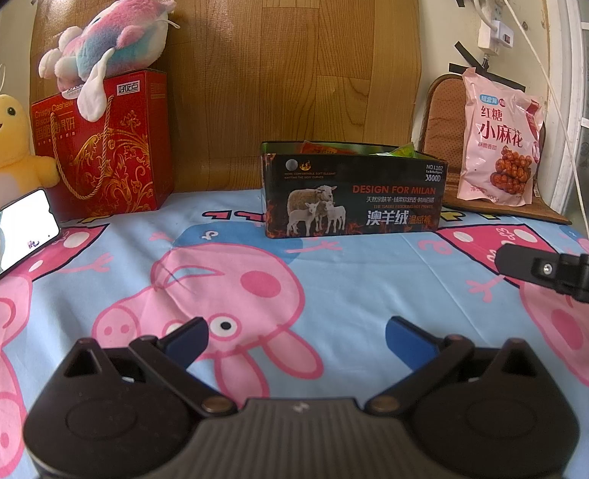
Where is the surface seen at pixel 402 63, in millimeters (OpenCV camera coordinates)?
(178, -298, 382)

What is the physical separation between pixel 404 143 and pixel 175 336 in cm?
50.1

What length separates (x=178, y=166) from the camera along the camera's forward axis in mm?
449

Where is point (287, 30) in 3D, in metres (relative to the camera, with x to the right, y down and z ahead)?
(-0.013, -0.328, 0.356)

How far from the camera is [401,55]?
37.6 centimetres

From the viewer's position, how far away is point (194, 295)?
200mm

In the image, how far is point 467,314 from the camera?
7.10 inches

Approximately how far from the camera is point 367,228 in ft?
0.961

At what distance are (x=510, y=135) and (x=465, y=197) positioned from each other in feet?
0.486

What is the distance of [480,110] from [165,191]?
52.5 centimetres

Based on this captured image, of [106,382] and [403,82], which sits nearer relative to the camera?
[106,382]

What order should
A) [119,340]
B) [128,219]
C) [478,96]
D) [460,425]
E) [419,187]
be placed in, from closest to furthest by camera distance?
[460,425] → [119,340] → [419,187] → [128,219] → [478,96]

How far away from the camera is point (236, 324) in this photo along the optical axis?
6.90 inches

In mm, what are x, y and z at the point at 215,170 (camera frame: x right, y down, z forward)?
(-135, -118, 462)

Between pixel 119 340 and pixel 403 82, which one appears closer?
pixel 119 340

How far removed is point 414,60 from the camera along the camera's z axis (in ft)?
1.244

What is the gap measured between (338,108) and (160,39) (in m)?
0.302

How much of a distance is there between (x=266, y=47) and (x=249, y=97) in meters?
0.088

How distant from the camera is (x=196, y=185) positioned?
46.4 cm

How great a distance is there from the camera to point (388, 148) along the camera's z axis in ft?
1.250

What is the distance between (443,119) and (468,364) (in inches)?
19.59

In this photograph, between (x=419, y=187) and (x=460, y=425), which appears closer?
(x=460, y=425)

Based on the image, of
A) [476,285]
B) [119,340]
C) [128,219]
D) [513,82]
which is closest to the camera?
[119,340]
